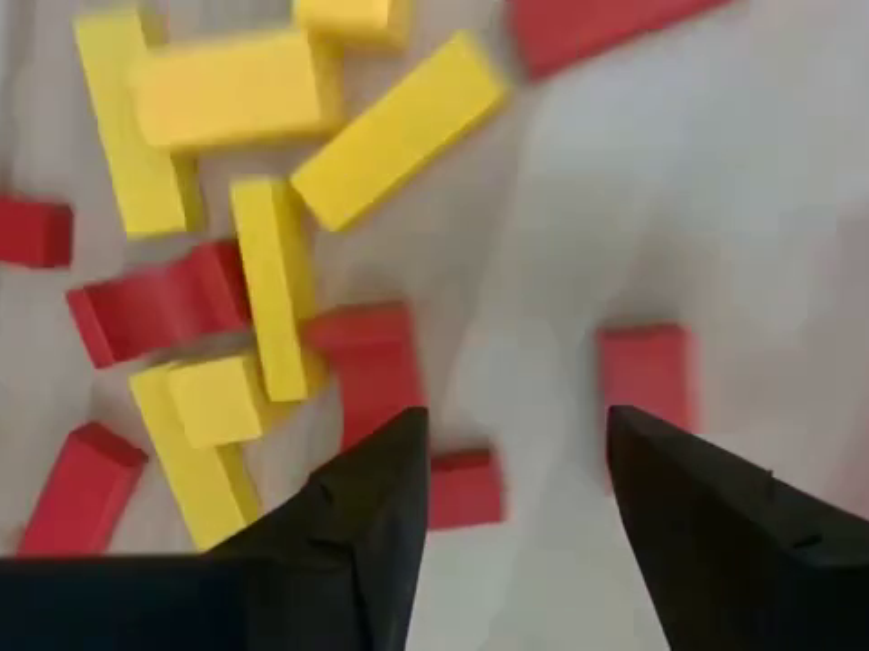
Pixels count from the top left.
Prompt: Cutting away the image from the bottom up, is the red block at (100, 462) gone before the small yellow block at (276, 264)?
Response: yes

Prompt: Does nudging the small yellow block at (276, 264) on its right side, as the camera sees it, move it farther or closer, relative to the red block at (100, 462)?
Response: closer

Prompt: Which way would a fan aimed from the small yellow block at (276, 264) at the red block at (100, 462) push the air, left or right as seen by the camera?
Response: left

